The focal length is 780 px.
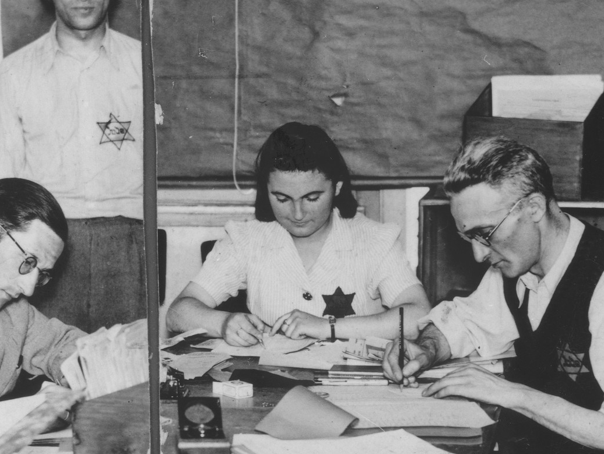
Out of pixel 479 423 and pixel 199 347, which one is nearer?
pixel 479 423

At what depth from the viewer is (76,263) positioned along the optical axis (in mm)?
1770

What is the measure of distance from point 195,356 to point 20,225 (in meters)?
0.52

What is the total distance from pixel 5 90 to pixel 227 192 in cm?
58

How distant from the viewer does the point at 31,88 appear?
176cm

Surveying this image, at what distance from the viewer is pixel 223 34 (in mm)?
1820

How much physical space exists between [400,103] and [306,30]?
28cm

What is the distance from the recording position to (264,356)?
1891 mm

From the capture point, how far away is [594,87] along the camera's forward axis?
1.85 m

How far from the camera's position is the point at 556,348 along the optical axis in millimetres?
1814

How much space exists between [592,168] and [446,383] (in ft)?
1.95

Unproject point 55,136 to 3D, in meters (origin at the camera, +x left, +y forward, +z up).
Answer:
(0.56, 1.76, 0.21)

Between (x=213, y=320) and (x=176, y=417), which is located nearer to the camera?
(x=176, y=417)

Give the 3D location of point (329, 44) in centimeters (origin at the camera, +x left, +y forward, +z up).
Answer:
(-6, 183, 42)

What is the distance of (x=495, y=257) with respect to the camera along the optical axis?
1.85 m

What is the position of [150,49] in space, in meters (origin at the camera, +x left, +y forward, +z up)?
(0.34, 1.77, 0.40)

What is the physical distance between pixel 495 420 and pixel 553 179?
0.56m

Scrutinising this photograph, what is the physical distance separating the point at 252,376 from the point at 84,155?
636 millimetres

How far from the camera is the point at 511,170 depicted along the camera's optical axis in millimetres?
1819

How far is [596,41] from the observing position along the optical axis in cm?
184
